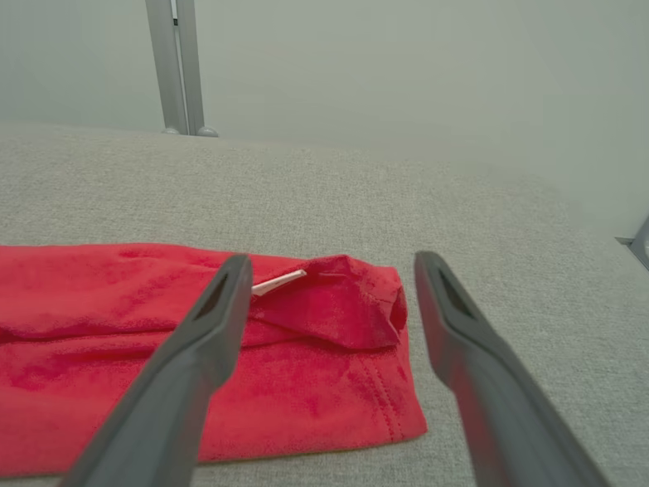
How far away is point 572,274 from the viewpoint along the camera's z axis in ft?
1.024

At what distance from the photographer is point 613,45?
0.669m

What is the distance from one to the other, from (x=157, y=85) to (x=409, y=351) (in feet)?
2.254

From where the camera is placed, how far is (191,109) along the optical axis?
75.2 centimetres

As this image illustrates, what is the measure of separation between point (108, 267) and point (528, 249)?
30.1cm

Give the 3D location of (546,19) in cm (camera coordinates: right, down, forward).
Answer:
(35.8, -36.1, 64.9)

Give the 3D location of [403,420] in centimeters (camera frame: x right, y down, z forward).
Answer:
(3.6, 8.2, 19.2)

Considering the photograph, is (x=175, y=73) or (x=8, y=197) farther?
(x=175, y=73)

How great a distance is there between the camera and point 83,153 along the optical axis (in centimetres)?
37.7

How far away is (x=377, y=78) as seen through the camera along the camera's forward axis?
2.331 feet

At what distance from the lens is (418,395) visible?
21.3 centimetres

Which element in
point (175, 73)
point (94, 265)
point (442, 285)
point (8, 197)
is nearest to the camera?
point (442, 285)

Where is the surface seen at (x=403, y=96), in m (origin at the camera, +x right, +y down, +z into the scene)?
(0.141, -0.262, 0.728)

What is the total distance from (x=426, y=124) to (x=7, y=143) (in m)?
0.635

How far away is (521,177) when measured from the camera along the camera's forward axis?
0.448 meters

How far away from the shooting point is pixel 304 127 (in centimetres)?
76.8

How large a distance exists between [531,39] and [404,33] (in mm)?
210

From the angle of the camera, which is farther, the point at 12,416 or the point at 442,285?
the point at 12,416

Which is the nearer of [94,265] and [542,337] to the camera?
[94,265]

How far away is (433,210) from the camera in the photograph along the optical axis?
0.354m

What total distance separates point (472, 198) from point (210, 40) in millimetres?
536

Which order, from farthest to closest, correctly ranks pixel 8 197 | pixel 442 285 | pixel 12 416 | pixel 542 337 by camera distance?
pixel 8 197 > pixel 542 337 > pixel 12 416 > pixel 442 285

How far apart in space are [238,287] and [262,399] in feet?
0.394
